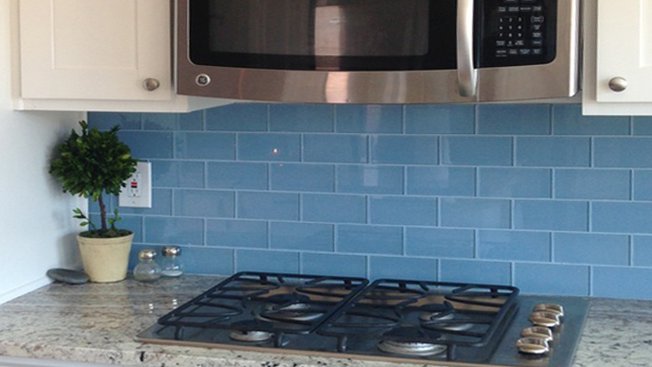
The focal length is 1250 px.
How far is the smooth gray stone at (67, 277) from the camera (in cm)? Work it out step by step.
Edges: (46, 274), (88, 278)
Actual span ≈ 9.8 cm
Apparent span = sqrt((88 - 46)^2 + (278 - 274)^2) = 42 px
Depth = focal length * actual span / apparent span = 1250 * 9.8 / 42 = 291.7 cm
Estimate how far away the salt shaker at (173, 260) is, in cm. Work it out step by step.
Edges: (171, 245), (171, 277)
Actual span ≈ 7.6 cm
Apparent span = 277 - 245 = 32 px
Depth = focal length * actual span / apparent span = 1250 * 7.6 / 32 = 296.9 cm
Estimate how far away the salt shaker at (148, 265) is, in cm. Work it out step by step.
Edges: (146, 248), (146, 282)
Actual span ≈ 7.9 cm
Apparent span = 282 - 248 = 34 px
Depth = focal length * actual span / apparent span = 1250 * 7.9 / 34 = 290.4 cm
